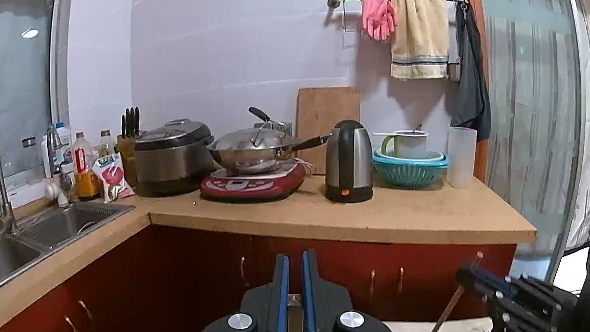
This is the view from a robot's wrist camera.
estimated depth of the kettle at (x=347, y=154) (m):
0.815
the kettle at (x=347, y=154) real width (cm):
13.6
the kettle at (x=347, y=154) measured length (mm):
237
